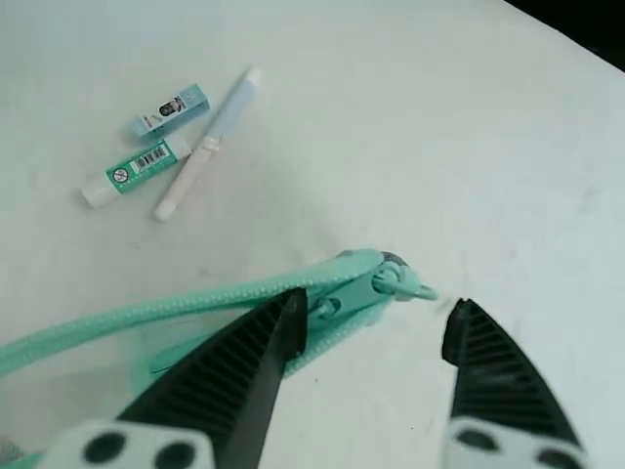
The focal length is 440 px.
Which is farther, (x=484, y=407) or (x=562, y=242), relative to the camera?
(x=562, y=242)

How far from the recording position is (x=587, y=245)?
303 millimetres

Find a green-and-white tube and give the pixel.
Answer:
[138,171]

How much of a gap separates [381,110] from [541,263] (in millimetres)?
150

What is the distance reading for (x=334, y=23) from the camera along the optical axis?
30.6 cm

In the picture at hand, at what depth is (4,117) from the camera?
0.912 ft

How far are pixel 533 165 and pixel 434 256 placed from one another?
0.317 feet

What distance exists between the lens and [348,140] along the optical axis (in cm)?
29.7

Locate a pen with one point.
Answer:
[210,142]

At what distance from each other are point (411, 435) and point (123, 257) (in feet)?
0.690

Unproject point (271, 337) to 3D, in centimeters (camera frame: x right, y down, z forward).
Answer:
(-1.3, 2.6, 10.9)

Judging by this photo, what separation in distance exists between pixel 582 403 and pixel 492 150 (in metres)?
0.177

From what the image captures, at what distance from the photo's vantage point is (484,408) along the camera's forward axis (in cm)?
8.7

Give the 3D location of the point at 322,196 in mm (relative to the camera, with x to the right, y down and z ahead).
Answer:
(0, -25, 291)

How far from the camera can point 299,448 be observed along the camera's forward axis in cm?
26.6

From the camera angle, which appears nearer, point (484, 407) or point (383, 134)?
point (484, 407)

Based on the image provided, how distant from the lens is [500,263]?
29.5 cm

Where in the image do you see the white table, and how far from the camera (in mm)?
(469,117), 307 mm

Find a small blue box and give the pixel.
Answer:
(171, 109)

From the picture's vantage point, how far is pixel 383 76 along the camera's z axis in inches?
12.00
